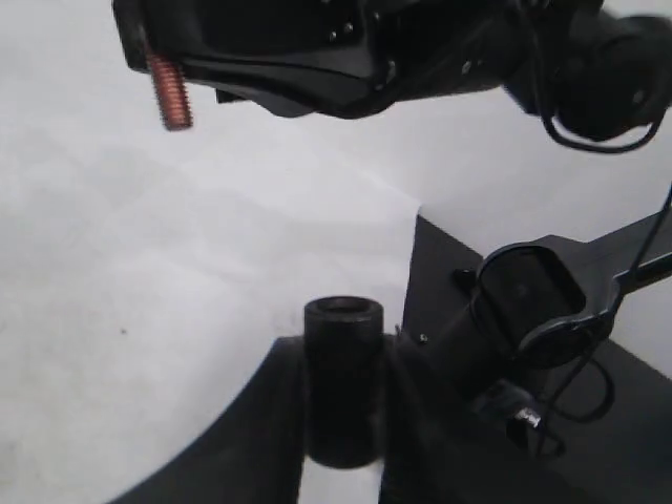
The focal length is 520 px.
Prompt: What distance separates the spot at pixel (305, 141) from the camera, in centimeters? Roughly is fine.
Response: 72 cm

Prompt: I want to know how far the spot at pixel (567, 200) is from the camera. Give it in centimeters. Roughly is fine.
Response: 68 cm

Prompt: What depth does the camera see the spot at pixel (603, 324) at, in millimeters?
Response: 420 mm

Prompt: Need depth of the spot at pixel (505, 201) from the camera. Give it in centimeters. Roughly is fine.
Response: 70 cm

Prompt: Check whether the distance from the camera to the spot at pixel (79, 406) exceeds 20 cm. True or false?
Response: True

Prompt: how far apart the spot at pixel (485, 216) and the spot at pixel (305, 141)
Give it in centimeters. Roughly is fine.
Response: 27 cm

